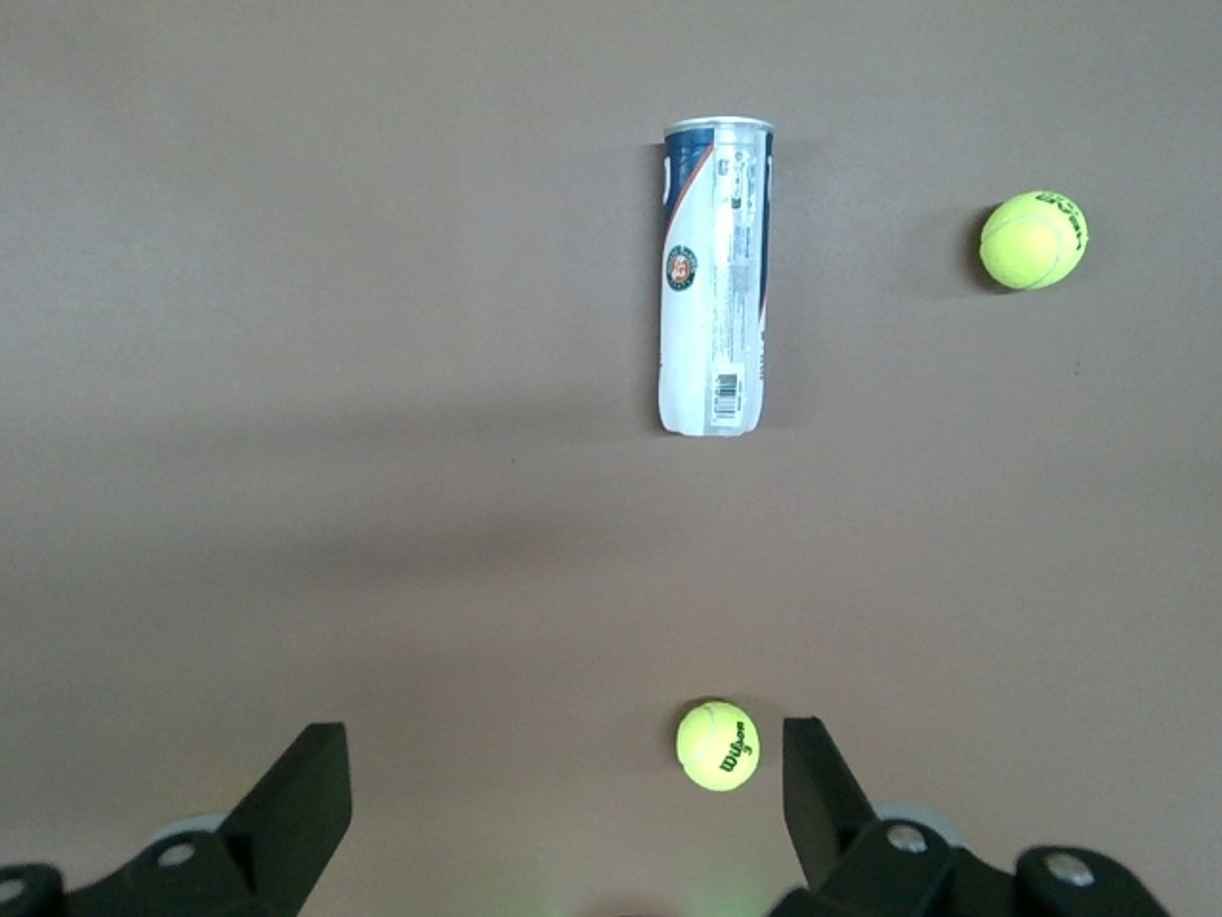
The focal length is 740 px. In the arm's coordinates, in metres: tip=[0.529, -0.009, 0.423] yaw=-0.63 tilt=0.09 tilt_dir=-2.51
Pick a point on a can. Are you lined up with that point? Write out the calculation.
Can: at (718, 157)
Where the gripper would land: (611, 426)
Offset right in the image ~ 0.074 m
Offset up in the image ~ 0.187 m
Image right, in the arm's axes = (cos(yaw), sin(yaw)) = (cos(-0.63), sin(-0.63)) = (0.808, -0.589)
Image up, in the arm's axes = (-sin(yaw), cos(yaw)) = (0.589, 0.808)
Move = offset right * image right + offset up * image up = 0.074 * (0.808, -0.589) + 0.187 * (0.589, 0.808) = (0.170, 0.108) m
New position = tip + move = (0.529, -0.009) + (0.170, 0.108) = (0.699, 0.099) m
Length of the move = sqrt(0.170**2 + 0.108**2) = 0.201 m
Lined up (within 0.02 m)? 0.201 >= 0.02, so no
